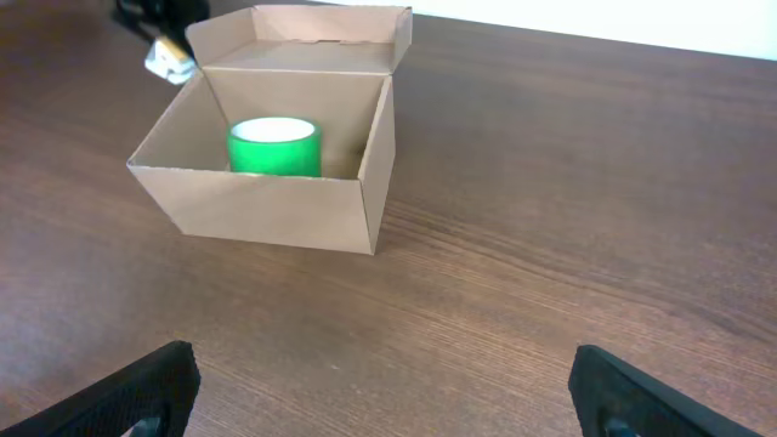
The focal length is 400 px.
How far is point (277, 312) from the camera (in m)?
0.333
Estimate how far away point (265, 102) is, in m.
0.414
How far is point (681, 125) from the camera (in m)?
0.441
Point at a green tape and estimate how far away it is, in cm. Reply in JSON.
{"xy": [273, 143], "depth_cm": 34.0}
